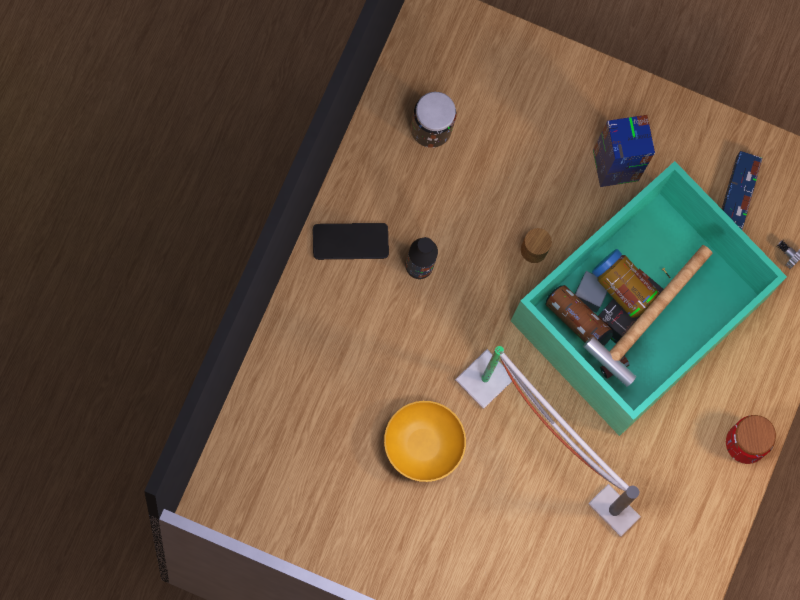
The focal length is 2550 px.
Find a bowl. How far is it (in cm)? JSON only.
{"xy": [425, 441], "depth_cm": 478.1}
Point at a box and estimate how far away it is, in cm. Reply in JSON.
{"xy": [741, 187], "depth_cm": 490.0}
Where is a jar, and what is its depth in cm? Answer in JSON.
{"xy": [625, 283], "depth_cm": 472.4}
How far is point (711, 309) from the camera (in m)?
4.878
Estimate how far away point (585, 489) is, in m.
4.785
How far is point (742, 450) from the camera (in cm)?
474.2
